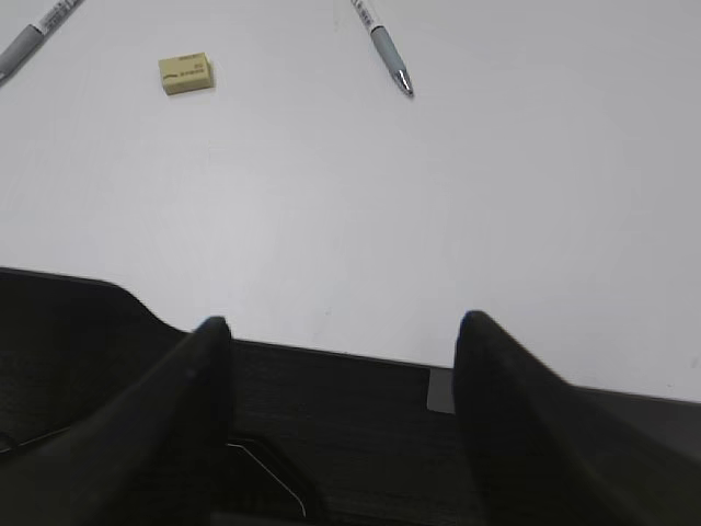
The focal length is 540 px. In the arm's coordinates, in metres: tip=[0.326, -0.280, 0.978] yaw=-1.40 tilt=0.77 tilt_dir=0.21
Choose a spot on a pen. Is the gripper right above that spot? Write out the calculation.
Pen: at (383, 45)
Where the gripper would land: (356, 424)
Offset right in the image: about 0.023 m
Offset up in the image: about 0.238 m
Image right, in the arm's axes = (cos(yaw), sin(yaw)) = (cos(-1.40), sin(-1.40)) = (0.170, -0.985)
Image up, in the arm's axes = (-sin(yaw), cos(yaw)) = (0.985, 0.170)
Move = offset right * image right + offset up * image up = 0.023 * (0.170, -0.985) + 0.238 * (0.985, 0.170) = (0.238, 0.018) m
Target = tip + move = (0.326, -0.280) + (0.238, 0.018) = (0.564, -0.262) m
Distance to move = sqrt(0.238^2 + 0.018^2) = 0.239 m
Lined up (within 0.02 m)? 0.239 >= 0.02, so no
